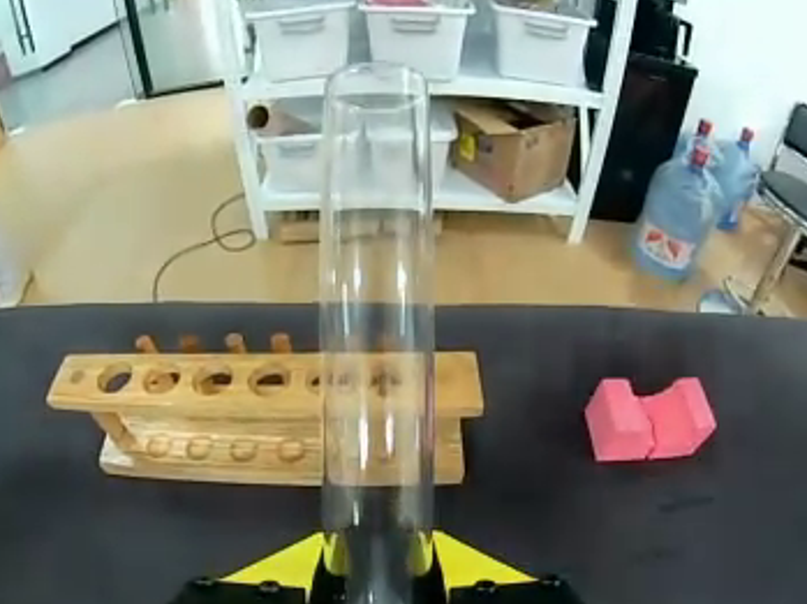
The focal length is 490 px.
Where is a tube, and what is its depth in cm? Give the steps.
Pixel: (380, 181)
Edge pixels: (324, 467), (431, 467)
Apparent size = 431 - 324 = 107 px
Real size ≈ 2.1 cm
Distance from the camera = focal length × real size / apparent size = 490 × 2.1 / 107 = 9.6 cm
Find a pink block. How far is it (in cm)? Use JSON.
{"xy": [620, 433], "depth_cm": 27.6}
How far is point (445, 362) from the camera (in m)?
0.24
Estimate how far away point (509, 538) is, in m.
0.27
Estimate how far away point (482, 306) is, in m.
0.39
